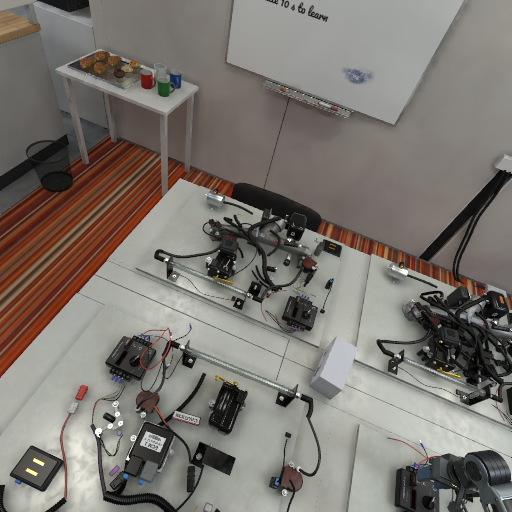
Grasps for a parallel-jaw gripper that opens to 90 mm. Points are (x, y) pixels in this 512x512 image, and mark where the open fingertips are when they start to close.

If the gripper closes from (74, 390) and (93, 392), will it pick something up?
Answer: Yes

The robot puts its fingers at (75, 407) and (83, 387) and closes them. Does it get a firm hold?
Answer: No

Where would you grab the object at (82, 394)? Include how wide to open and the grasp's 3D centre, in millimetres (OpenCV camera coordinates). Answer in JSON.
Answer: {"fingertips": [[73, 391], [90, 394]], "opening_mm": 49, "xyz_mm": [-530, 417, 1014]}

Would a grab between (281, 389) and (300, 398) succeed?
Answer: Yes

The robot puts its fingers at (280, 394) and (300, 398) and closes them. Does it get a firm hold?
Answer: Yes

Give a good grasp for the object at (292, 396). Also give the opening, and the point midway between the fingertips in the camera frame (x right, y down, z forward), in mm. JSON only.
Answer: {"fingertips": [[289, 407], [294, 381]], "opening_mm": 84, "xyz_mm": [115, 442, 1065]}

